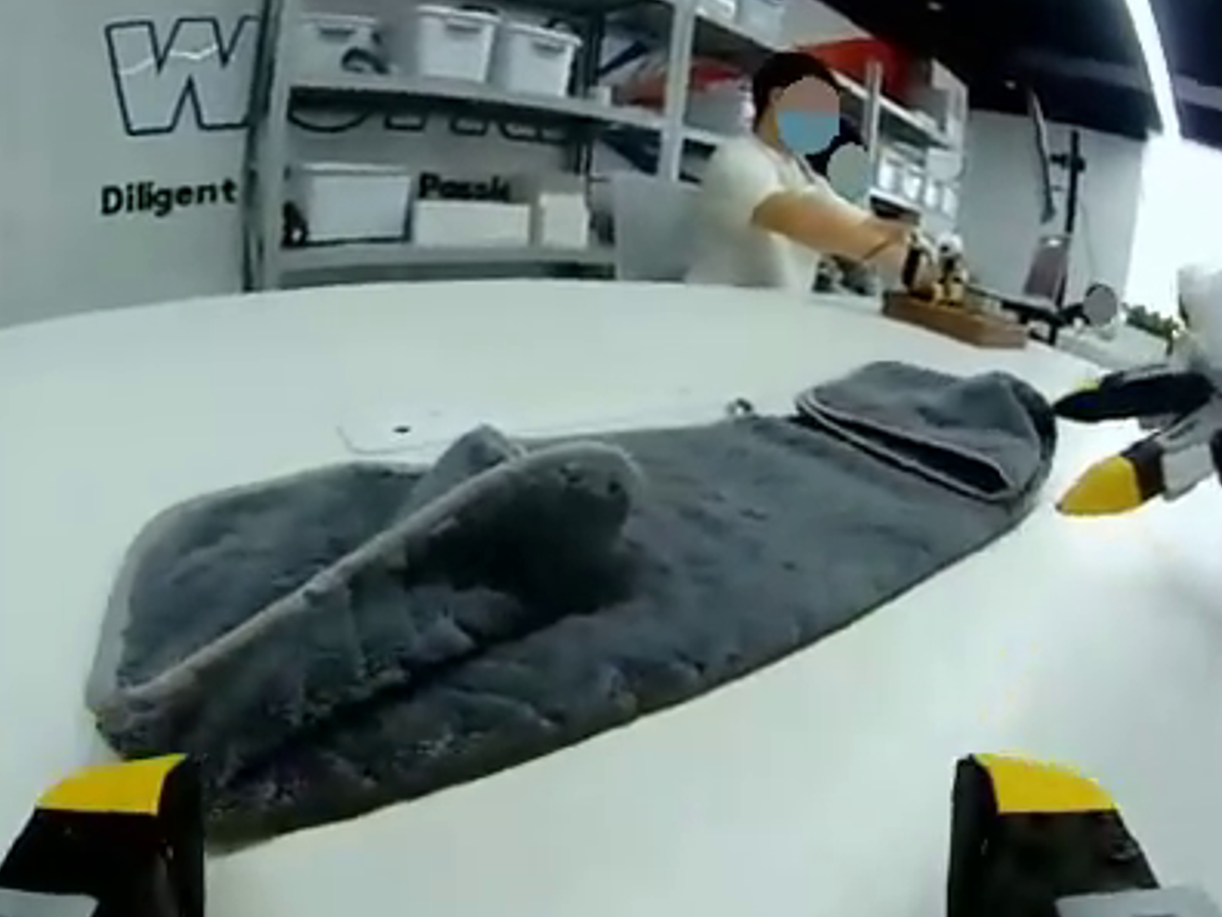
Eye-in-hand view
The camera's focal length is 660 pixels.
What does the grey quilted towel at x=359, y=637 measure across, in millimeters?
Roughly 84 millimeters.
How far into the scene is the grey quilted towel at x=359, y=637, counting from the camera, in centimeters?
Roughly 15.4 centimeters.
